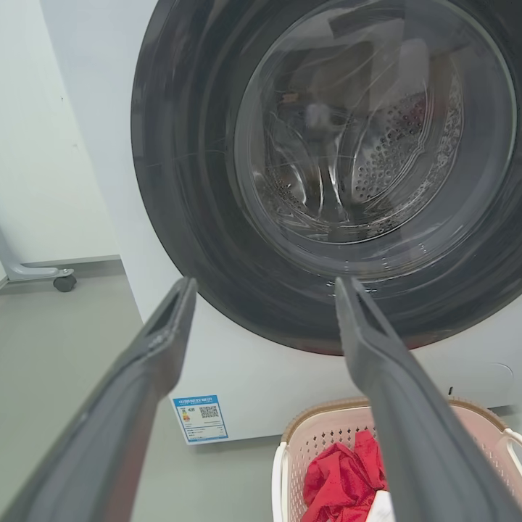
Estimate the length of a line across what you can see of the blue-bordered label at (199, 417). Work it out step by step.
Physical size ≈ 7.0 cm
Edges: (181, 422), (221, 413)
Apparent size = √((221 − 181)² + (422 − 413)²) = 41 px
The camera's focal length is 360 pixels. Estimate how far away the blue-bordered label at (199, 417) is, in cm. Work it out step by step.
Depth = focal length × physical size ÷ apparent size = 360 × 7.0 ÷ 41 = 61.5 cm
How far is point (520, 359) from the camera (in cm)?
55.1
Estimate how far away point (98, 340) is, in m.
0.949
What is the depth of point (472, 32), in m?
0.313
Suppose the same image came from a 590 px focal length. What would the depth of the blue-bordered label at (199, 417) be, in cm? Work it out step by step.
Depth = focal length × physical size ÷ apparent size = 590 × 7.0 ÷ 41 = 100.7 cm
